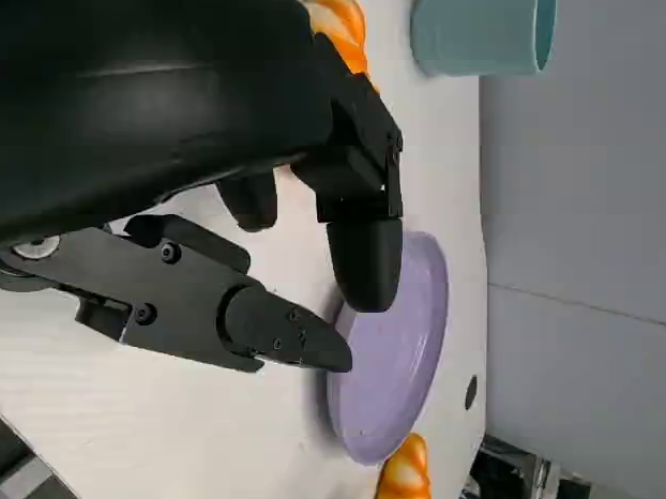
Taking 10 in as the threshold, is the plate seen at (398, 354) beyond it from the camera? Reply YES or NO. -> YES
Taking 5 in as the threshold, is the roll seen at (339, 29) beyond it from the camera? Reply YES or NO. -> YES
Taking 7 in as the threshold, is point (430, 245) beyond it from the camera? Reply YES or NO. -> YES
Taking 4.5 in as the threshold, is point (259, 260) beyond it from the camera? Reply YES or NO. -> YES
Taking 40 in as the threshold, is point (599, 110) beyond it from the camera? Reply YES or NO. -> NO
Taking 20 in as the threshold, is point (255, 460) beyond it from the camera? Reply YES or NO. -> NO
